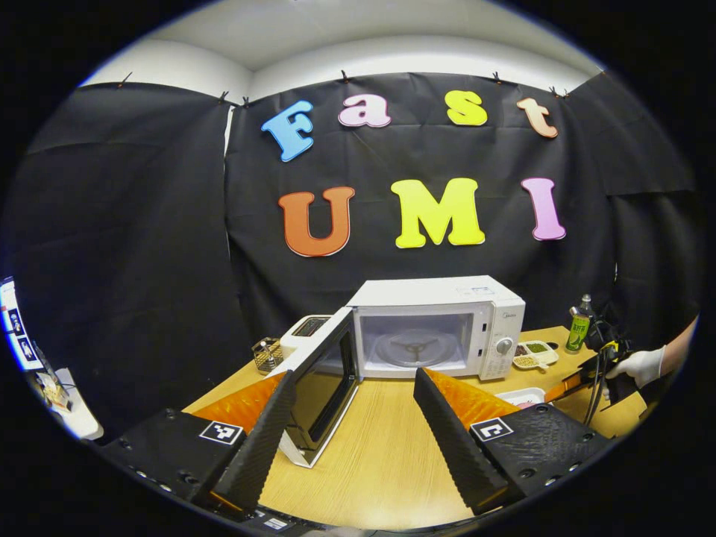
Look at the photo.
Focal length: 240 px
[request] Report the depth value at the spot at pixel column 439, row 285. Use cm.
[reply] 64.5 centimeters.
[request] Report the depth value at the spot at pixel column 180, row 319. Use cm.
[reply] 74.9 centimeters.
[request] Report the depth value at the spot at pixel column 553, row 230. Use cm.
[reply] 73.6 centimeters.
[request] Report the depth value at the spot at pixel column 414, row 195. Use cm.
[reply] 87.9 centimeters.
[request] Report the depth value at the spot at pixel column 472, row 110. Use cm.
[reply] 76.1 centimeters.
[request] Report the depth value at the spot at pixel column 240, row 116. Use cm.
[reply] 91.9 centimeters.
